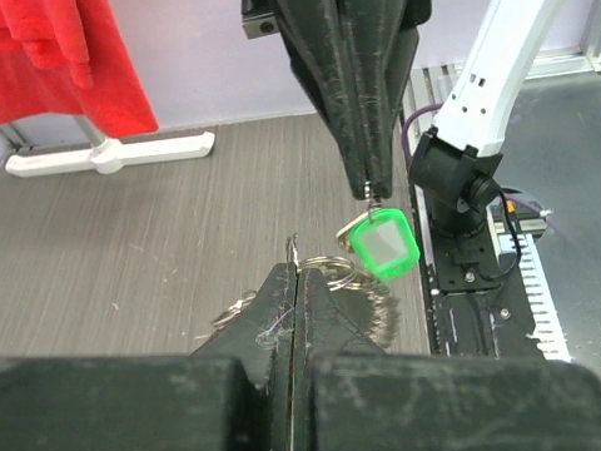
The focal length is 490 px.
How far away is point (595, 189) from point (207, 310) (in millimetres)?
505

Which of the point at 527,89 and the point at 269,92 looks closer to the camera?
the point at 527,89

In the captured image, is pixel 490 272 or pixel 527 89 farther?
pixel 527 89

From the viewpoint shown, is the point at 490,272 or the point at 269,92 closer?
the point at 490,272

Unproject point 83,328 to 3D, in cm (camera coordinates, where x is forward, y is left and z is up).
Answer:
(63.2, 28.1, -13.4)

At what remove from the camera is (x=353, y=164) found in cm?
15.8

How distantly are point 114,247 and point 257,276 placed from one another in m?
0.228

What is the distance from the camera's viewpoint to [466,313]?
545 mm

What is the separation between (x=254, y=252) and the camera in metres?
0.651

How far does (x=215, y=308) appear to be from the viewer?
24.09 inches

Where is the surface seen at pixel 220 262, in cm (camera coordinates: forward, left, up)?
(65.2, 10.5, -4.9)

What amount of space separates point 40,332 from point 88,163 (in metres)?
0.293

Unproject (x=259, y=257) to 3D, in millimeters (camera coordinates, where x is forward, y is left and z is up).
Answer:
(646, 53, -42)

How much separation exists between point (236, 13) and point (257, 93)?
0.147 meters

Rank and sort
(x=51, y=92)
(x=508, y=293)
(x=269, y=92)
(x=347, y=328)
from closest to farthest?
(x=347, y=328)
(x=508, y=293)
(x=51, y=92)
(x=269, y=92)

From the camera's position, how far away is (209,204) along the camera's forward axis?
71.7 centimetres

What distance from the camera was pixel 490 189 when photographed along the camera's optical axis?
1.657 feet

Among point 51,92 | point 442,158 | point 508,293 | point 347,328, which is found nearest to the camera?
point 347,328

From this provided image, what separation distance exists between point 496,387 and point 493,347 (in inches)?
20.94

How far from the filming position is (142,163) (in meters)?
0.797

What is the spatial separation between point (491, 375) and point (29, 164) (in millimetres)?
930

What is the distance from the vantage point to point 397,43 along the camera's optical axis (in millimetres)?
190

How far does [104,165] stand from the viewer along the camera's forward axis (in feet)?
2.582
